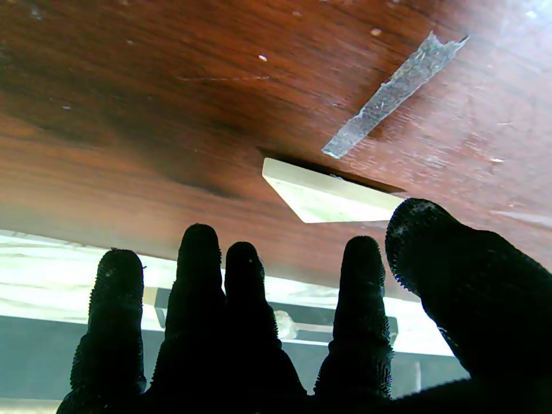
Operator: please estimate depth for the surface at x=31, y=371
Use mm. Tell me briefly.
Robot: The camera sees the surface at x=31, y=371 at a depth of 334 mm.
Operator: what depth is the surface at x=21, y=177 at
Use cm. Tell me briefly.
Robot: Looking through the camera, the surface at x=21, y=177 is about 18.0 cm away.
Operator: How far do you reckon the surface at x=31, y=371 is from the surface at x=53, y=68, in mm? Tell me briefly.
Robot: From the surface at x=31, y=371 to the surface at x=53, y=68 it is 391 mm.
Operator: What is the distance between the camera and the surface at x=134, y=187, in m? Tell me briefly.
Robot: In this image, the depth of the surface at x=134, y=187 is roughly 0.174 m.
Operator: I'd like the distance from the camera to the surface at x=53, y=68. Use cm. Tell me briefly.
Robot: The distance from the camera to the surface at x=53, y=68 is 8.9 cm.
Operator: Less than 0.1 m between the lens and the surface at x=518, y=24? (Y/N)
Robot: Y
